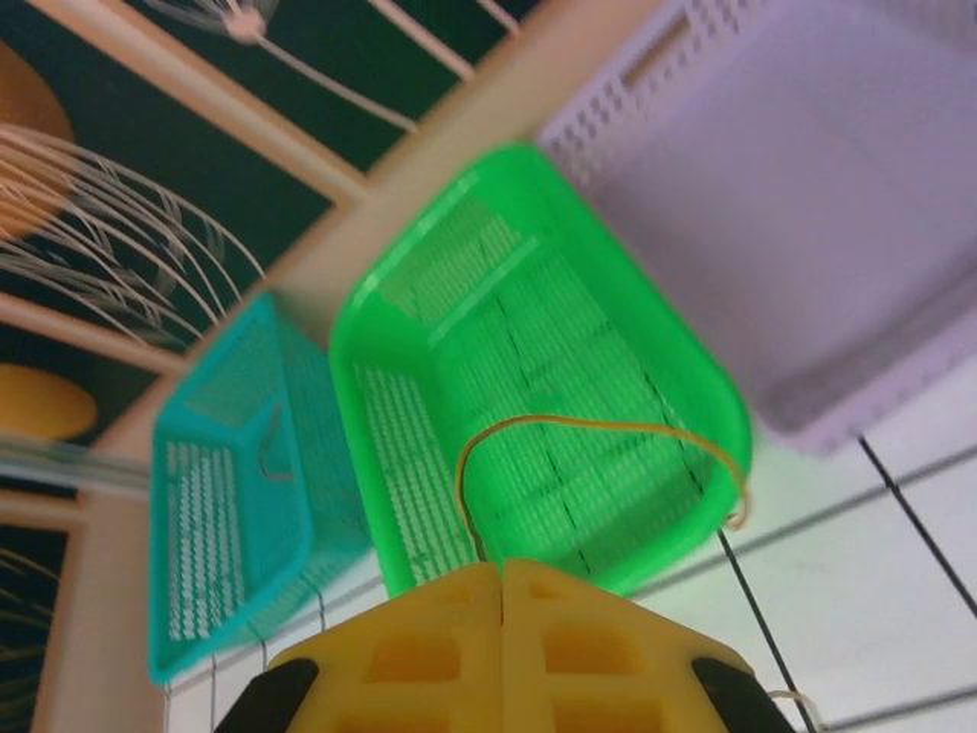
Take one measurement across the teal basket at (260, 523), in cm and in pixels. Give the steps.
Real size ~ 36.1 cm
Opposite edges: (257, 639), (263, 295)
Size in the image = sqrt((263 - 257)**2 + (639 - 295)**2) = 344 px
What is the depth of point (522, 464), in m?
0.50
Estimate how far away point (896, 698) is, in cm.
30.5
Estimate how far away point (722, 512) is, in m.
0.30
